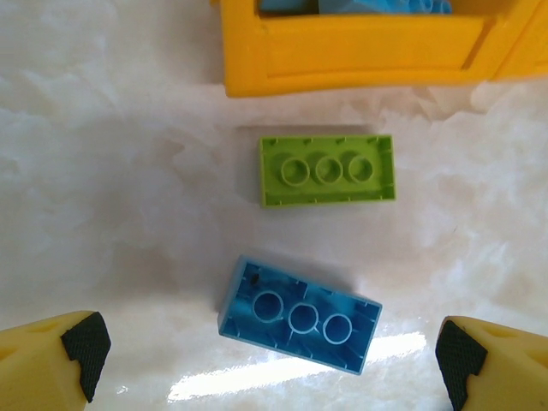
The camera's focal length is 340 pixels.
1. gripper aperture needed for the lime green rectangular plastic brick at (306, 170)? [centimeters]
3.1 cm, roughly.
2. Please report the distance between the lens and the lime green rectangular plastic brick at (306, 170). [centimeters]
15.1 cm.
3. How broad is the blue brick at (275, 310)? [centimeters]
Probably around 3.2 cm.
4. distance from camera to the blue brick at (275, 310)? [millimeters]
The blue brick at (275, 310) sits about 139 mm away.
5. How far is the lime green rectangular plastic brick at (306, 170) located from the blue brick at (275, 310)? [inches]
approx 2.4 in
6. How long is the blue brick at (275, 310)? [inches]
2.5 in or so.
